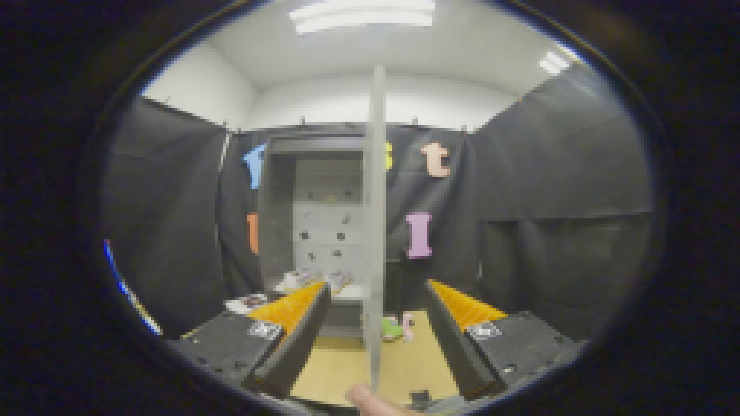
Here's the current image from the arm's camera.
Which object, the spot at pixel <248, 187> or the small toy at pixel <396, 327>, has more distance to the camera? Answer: the spot at pixel <248, 187>
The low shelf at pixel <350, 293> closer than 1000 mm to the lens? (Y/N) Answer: Y
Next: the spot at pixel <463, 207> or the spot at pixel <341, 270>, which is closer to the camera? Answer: the spot at pixel <341, 270>
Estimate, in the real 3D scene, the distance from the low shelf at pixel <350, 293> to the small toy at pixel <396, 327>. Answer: 313 mm
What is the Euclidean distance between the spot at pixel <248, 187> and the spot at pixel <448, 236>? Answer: 1335 mm
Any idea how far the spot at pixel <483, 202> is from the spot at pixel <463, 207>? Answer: 142 mm
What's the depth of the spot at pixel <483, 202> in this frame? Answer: 1052 mm
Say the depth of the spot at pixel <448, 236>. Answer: 1093 mm
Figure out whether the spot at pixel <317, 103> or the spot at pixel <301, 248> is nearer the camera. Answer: the spot at pixel <301, 248>
